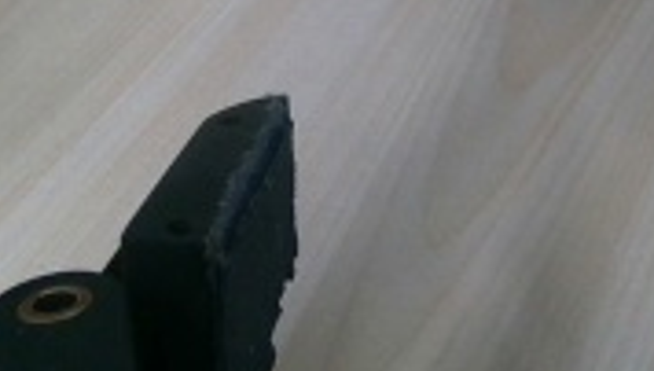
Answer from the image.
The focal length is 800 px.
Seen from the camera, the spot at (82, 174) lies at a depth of 17.7 centimeters.
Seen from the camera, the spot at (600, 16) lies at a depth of 18.8 centimeters.
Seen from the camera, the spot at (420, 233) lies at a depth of 16.3 centimeters.
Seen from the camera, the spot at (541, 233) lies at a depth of 16.1 centimeters.
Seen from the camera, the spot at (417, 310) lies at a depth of 15.5 centimeters.
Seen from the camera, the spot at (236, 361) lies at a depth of 8.0 centimeters.
